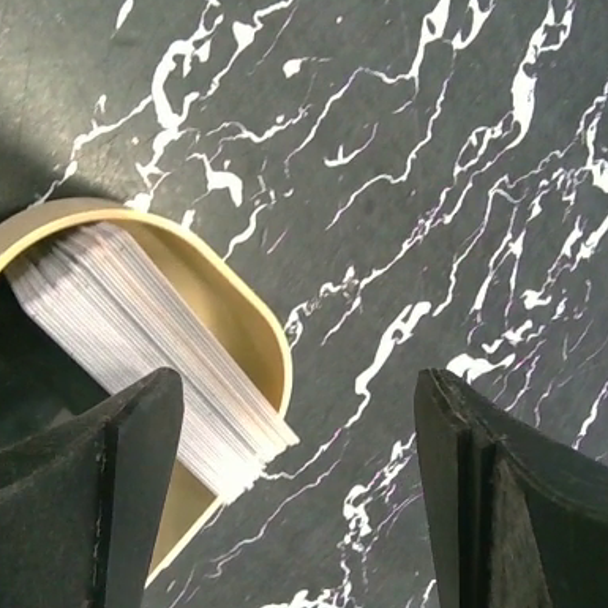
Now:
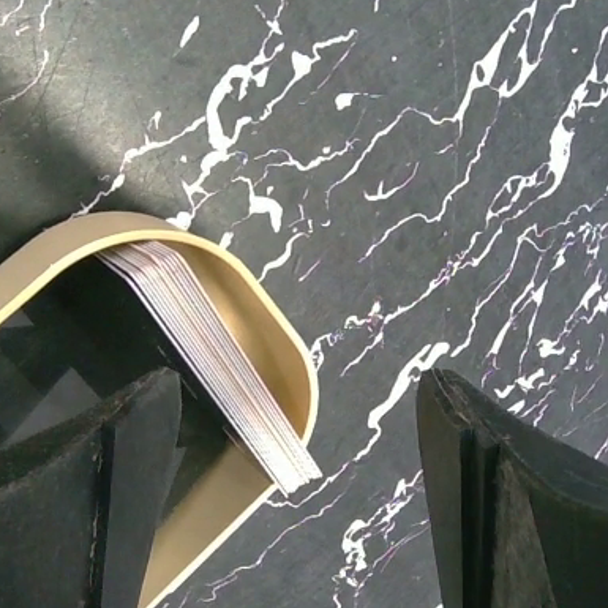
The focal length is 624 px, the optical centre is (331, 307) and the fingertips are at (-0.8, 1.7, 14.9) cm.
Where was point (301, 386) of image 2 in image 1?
[276, 361]
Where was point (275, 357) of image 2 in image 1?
[249, 333]
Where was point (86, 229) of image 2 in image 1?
[36, 217]
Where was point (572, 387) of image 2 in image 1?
[563, 336]
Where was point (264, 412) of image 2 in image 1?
[233, 385]
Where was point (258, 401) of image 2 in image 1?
[226, 375]
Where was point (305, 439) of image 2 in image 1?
[281, 413]
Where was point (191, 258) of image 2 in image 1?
[150, 238]
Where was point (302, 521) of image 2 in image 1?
[300, 491]
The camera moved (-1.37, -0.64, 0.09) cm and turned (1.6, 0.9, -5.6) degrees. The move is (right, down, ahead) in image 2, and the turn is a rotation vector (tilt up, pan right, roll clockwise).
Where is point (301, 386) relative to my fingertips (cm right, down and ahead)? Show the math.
Same point in image 1: (276, 361)
Lens distortion: small
Without the rotation = (276, 361) rotated by (-1.6, -0.9, 5.6) degrees = (260, 373)
Parallax in x = 260 - 301 = -41 px
Pixels from centre = 260 - 331 = -71 px
Depth = (focal length * move right - pixels from centre * move ahead) / parallax = (624 * (-1.37) - (-71) * 0.09) / (-41) = (-854.88 - (-6.39)) / (-41) = -848.49 / (-41) = 20.7 cm
Right of the camera = (x - centre x) * depth / focal length = (301 - 331) * 20.7 / 624 = -1.0 cm
Down from the camera = (y - centre y) * depth / focal length = (386 - 307) * 20.7 / 624 = 2.6 cm
From the fingertips = (right, down, depth) - fingertips = (-1.0, 2.6, 20.7) - (-0.8, 1.7, 14.9) = (-0.2, 0.9, 5.8) cm
Is that point where the fingertips would close? no
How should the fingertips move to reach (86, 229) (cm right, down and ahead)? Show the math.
Same point in image 1: (36, 217)
Lens distortion: small
Without the rotation = (36, 217) rotated by (-1.6, -0.9, 5.6) degrees = (35, 205)
Parallax in x = 35 - 86 = -51 px
Pixels from centre = 35 - 331 = -296 px
Depth = (focal length * move right - pixels from centre * move ahead) / parallax = (624 * (-1.37) - (-296) * 0.09) / (-51) = (-854.88 - (-26.64)) / (-51) = -828.24 / (-51) = 16.2 cm
Right of the camera = (x - centre x) * depth / focal length = (86 - 331) * 16.2 / 624 = -6.4 cm
Down from the camera = (y - centre y) * depth / focal length = (229 - 307) * 16.2 / 624 = -2.0 cm
From the fingertips = (right, down, depth) - fingertips = (-6.4, -2.0, 16.2) - (-0.8, 1.7, 14.9) = (-5.6, -3.7, 1.3) cm
Is that point where the fingertips would close? no
